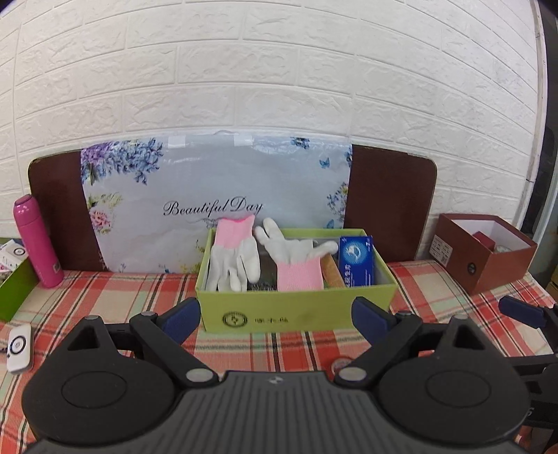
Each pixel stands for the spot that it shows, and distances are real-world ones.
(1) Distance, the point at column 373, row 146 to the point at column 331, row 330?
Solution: 337 millimeters
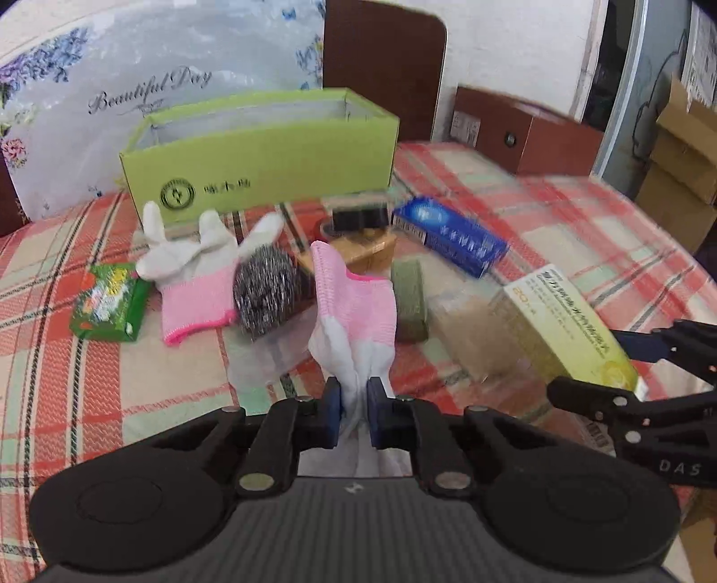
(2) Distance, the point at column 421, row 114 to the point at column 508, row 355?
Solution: 455 millimeters
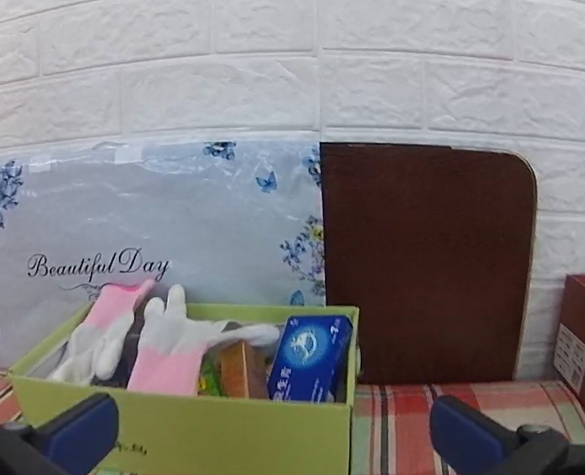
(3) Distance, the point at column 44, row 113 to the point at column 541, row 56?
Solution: 532 millimeters
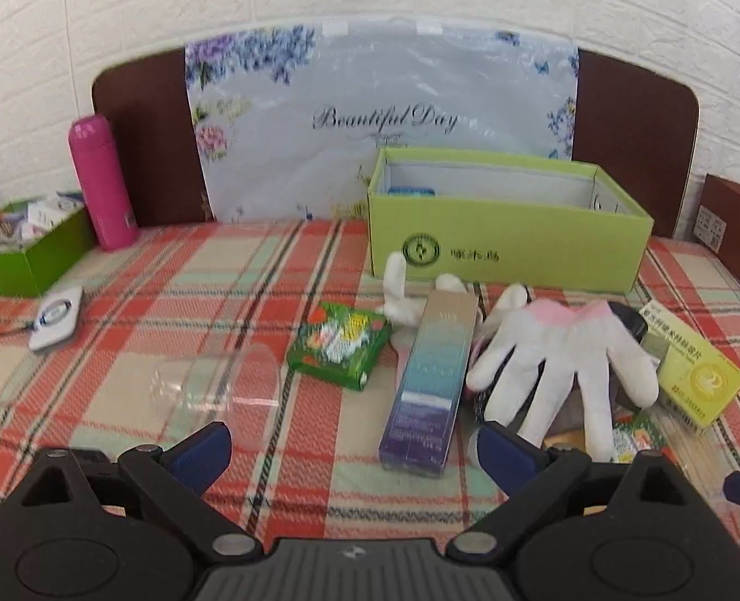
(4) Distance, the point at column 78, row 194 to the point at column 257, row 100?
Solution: 343 millimeters
